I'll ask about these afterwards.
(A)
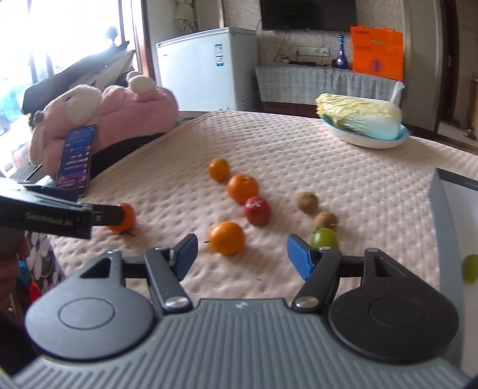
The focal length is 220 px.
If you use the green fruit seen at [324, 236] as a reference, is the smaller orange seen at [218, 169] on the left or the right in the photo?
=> Left
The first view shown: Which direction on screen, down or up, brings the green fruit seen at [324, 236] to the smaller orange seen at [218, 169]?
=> Up
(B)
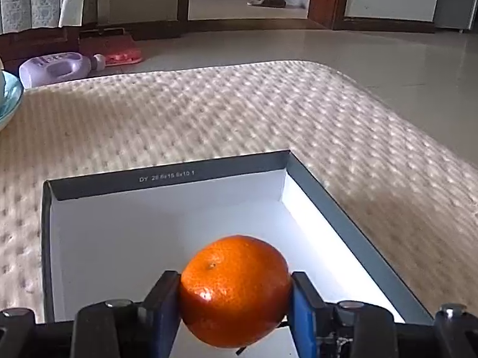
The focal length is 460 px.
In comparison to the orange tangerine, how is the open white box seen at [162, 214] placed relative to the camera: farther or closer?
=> Farther
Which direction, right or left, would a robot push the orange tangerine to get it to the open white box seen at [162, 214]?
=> Left
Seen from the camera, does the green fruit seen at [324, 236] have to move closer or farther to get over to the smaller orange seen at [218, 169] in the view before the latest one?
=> Farther
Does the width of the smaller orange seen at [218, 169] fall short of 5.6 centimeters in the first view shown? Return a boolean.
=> True
